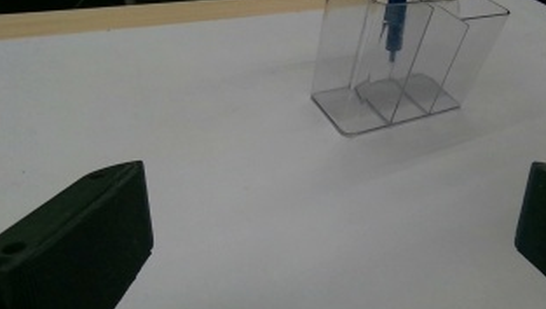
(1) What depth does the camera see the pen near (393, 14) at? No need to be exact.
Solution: 9 inches
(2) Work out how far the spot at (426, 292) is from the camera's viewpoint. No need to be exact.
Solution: 8 inches
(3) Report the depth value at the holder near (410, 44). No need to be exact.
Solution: 10 inches
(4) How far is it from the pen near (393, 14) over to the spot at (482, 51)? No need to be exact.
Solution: 4 inches
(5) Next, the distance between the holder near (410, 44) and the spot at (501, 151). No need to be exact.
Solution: 5 inches
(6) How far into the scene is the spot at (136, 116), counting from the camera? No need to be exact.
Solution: 11 inches
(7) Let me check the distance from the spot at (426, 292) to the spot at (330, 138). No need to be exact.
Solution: 5 inches
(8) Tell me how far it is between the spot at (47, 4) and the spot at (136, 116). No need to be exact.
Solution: 55 inches
